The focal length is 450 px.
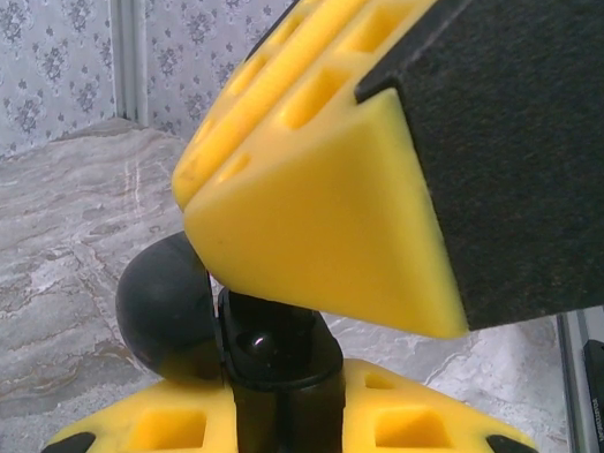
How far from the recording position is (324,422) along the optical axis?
0.074 metres

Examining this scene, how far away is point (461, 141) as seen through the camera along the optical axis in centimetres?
4.8

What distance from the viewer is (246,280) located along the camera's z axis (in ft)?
0.225

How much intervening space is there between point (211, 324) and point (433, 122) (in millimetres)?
42

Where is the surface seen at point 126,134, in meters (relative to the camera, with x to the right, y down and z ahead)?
(-0.283, -0.148, 0.712)

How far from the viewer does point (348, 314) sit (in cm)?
6.4

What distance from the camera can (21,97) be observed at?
61.6cm

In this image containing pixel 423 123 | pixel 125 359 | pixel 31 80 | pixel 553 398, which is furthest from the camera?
pixel 31 80

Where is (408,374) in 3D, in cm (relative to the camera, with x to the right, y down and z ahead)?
(9.2, 12.7, 39.6)

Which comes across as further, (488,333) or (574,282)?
(488,333)

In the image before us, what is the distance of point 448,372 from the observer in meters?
0.406

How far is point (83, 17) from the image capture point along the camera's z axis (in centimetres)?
66.9

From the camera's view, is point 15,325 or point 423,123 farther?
point 15,325

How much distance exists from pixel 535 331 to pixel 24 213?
0.566 meters

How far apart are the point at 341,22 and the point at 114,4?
0.770 meters

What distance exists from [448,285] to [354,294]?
0.012 m

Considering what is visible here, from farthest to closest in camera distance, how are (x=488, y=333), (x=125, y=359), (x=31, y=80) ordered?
(x=31, y=80) > (x=488, y=333) > (x=125, y=359)

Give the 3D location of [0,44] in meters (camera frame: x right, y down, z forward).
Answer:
(-0.393, -0.238, 0.563)

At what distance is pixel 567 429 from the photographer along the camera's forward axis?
1.235 feet

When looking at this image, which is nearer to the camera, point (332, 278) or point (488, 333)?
point (332, 278)

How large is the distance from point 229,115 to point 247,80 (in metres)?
0.015

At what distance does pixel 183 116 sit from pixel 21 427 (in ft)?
1.958

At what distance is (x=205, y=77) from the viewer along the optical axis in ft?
2.438
